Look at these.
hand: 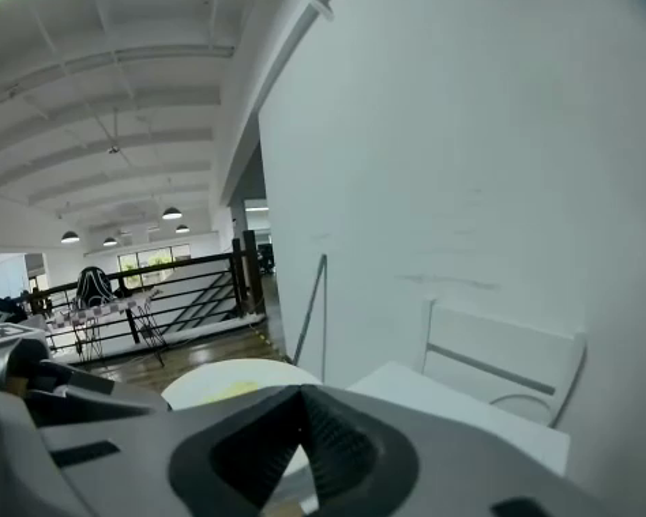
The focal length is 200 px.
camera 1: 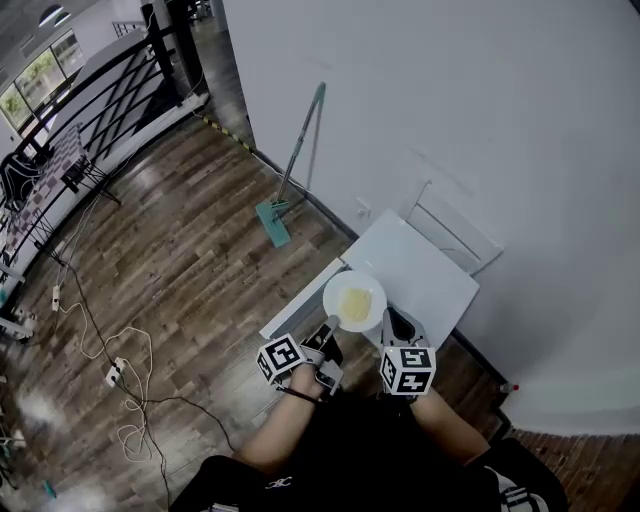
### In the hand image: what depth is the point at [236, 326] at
around 226.6 cm

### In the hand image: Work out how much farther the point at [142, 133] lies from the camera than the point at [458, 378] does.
around 231.0 cm

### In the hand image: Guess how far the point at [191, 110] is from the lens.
around 265.3 cm

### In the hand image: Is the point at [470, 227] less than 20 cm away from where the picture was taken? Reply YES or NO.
NO

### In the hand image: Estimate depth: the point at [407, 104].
around 44.3 cm

